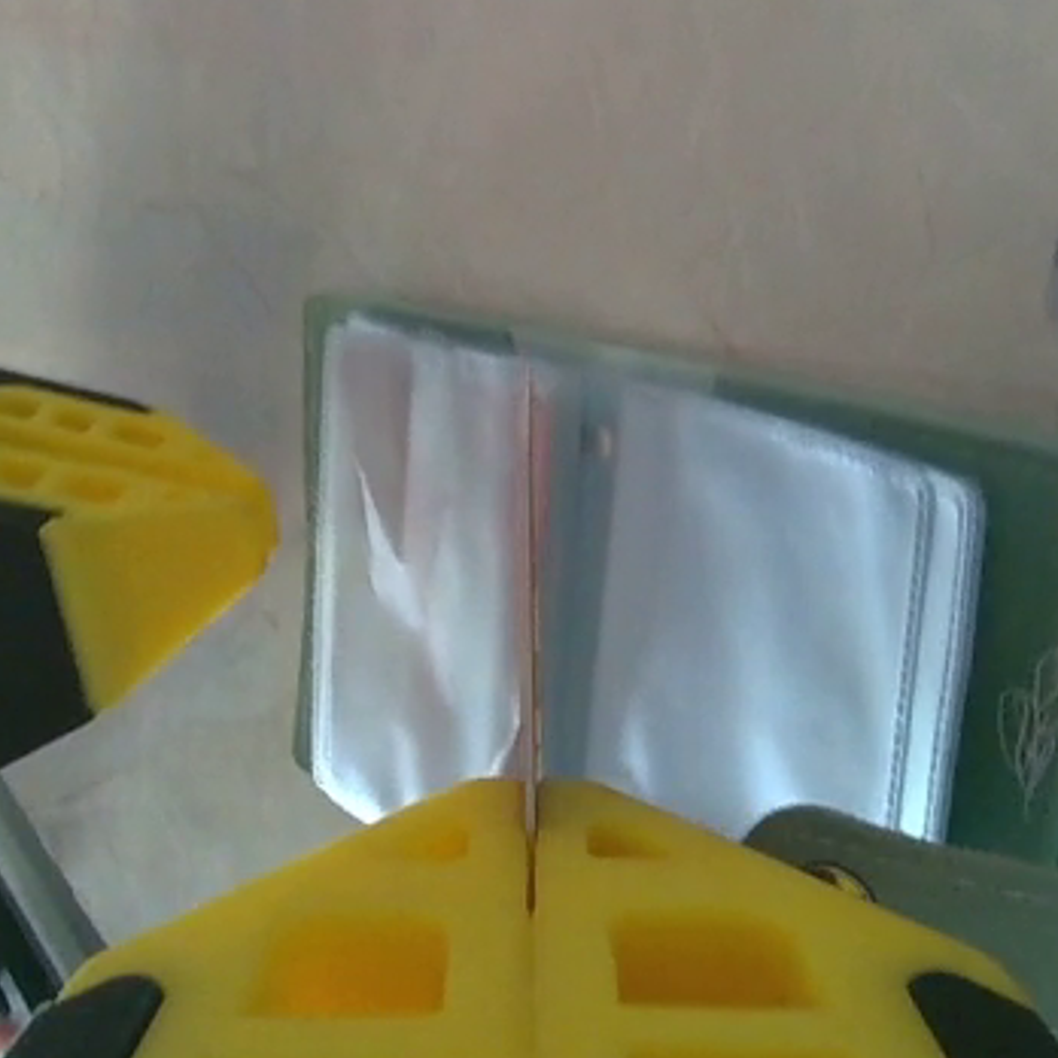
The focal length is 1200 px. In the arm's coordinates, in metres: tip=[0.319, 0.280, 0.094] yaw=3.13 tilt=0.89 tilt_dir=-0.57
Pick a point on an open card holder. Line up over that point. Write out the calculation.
Open card holder: at (1044, 579)
Where the gripper would land: (990, 662)
Offset right in the image: about 0.006 m
Offset up in the image: about 0.011 m
Image right, in the arm's axes = (cos(yaw), sin(yaw)) = (cos(3.13), sin(3.13)) = (-1.000, 0.012)
Image up, in the arm's axes = (-sin(yaw), cos(yaw)) = (-0.012, -1.000)
Move = offset right * image right + offset up * image up = 0.006 * (-1.000, 0.012) + 0.011 * (-0.012, -1.000) = (-0.006, -0.011) m
New position = tip + move = (0.319, 0.280) + (-0.006, -0.011) = (0.313, 0.269) m
Distance to move = sqrt((-0.006)^2 + (-0.011)^2) = 0.013 m
Lined up before the move (within 0.02 m)? 0.013 < 0.02, so yes
